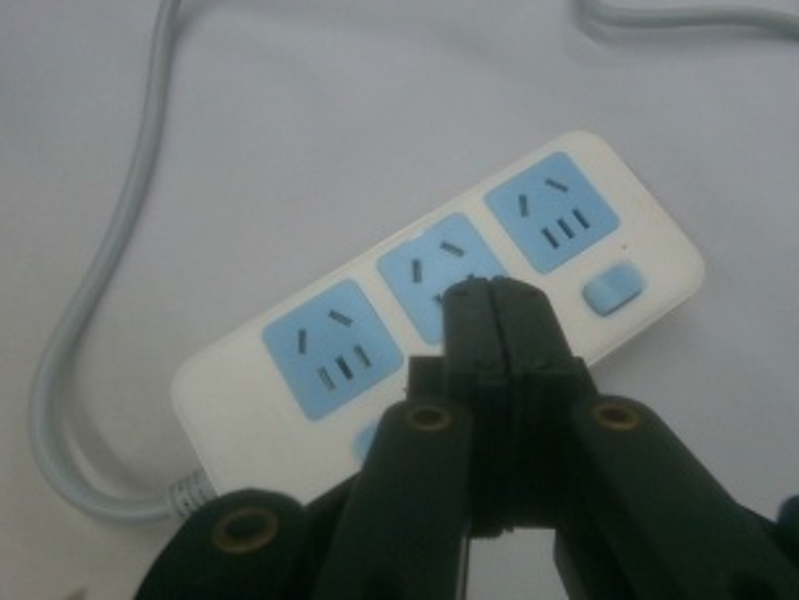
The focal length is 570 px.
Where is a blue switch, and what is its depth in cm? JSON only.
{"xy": [614, 286], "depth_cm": 18.0}
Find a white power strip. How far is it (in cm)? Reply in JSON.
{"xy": [561, 226], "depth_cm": 18.7}
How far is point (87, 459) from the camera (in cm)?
19.5
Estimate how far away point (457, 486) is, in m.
0.061
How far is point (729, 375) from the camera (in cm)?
20.1
